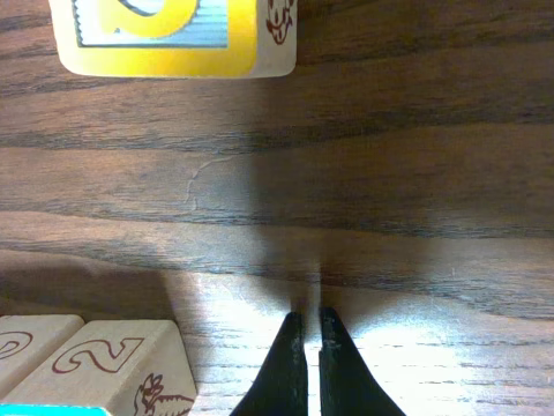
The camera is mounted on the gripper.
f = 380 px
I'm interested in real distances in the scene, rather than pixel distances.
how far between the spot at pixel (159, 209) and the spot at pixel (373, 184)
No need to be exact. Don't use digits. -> Two inches.
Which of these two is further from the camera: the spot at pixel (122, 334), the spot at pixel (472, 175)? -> The spot at pixel (122, 334).
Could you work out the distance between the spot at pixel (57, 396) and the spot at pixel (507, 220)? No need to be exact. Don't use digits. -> Four inches.
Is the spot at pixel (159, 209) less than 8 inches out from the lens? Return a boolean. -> True
